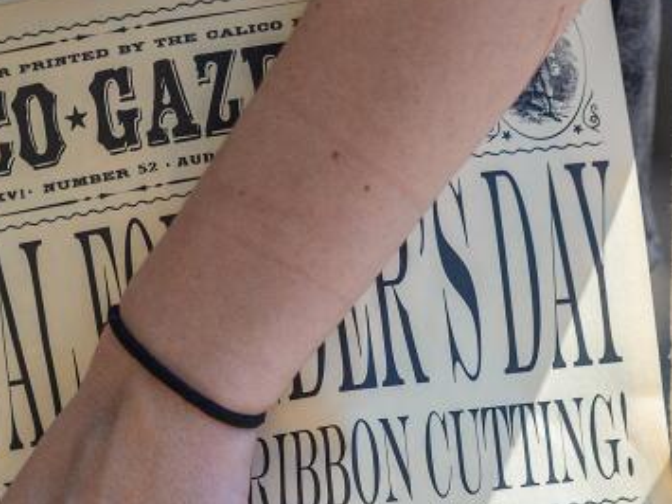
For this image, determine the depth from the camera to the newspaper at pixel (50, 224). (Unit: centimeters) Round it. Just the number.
114
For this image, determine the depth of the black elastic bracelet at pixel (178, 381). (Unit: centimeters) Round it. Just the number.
109
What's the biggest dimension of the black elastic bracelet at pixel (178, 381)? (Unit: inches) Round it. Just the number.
2
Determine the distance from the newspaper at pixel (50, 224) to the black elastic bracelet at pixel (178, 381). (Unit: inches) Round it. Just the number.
3
